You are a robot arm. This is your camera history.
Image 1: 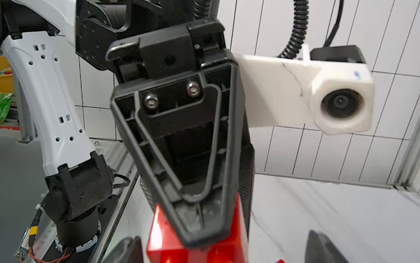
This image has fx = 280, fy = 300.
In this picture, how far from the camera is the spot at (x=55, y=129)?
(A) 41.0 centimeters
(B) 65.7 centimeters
(A)

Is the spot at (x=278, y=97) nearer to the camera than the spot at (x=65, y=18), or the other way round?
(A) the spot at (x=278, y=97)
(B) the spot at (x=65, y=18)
(A)

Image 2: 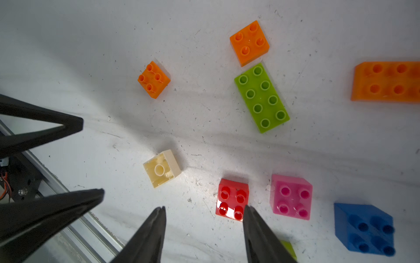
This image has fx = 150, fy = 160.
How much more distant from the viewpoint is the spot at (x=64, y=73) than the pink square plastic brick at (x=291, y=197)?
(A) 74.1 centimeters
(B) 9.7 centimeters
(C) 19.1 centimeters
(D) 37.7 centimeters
(B)

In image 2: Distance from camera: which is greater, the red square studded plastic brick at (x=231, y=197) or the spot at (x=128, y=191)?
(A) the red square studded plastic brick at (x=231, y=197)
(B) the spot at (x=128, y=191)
(B)

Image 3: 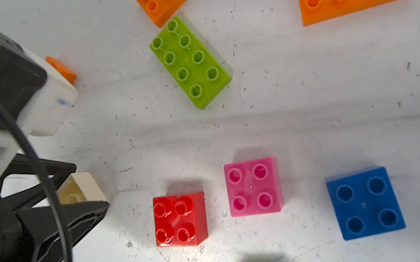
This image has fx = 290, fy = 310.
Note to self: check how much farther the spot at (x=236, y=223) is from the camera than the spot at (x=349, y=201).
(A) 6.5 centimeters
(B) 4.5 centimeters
(B)

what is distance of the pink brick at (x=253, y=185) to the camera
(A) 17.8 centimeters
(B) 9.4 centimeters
(A)

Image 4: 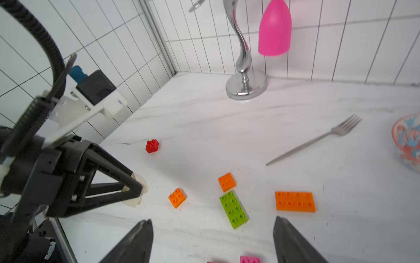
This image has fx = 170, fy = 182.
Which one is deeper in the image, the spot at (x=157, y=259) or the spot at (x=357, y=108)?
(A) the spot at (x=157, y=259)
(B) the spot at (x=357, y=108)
(B)

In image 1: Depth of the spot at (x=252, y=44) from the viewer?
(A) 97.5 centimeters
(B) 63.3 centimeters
(B)

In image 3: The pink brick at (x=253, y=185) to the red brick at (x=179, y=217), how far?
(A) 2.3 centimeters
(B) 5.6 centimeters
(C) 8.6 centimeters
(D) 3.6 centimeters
(B)

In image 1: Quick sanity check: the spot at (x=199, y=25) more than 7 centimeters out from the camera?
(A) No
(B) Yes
(B)

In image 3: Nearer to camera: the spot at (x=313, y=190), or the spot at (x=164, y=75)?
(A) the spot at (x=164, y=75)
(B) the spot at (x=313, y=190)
(B)

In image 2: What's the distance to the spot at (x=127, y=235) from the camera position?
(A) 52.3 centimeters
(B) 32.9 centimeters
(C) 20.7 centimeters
(C)

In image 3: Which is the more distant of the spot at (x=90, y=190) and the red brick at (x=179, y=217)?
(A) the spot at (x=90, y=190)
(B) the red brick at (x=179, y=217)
(A)

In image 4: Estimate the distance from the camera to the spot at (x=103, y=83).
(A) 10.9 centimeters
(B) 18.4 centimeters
(B)

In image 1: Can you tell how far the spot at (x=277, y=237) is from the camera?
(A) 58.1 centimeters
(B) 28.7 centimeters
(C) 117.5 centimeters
(A)

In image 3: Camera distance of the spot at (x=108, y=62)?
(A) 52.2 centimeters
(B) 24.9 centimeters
(B)

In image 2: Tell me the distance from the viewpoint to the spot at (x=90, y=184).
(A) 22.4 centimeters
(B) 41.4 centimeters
(A)

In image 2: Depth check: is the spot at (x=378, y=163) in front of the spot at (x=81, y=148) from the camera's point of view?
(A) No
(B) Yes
(B)

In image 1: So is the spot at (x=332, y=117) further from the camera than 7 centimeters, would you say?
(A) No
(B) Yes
(B)

